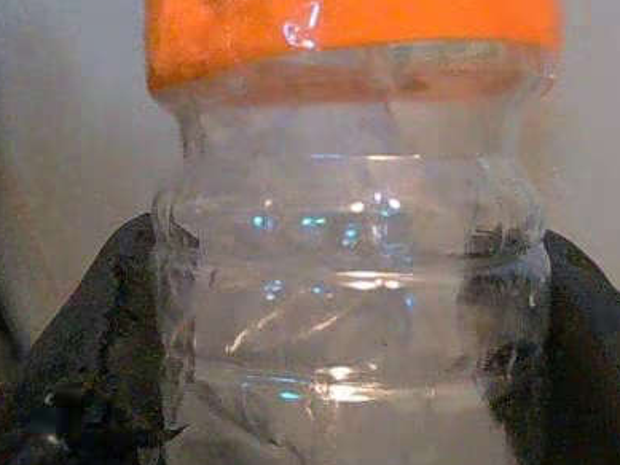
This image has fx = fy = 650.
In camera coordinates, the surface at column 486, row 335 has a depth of 2.9 in.
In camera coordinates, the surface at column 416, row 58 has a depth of 2.5 in.
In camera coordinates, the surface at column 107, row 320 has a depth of 2.8 in.
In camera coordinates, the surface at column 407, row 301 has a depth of 2.8 in.
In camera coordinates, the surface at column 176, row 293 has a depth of 3.0 in.
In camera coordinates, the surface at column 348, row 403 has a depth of 2.9 in.
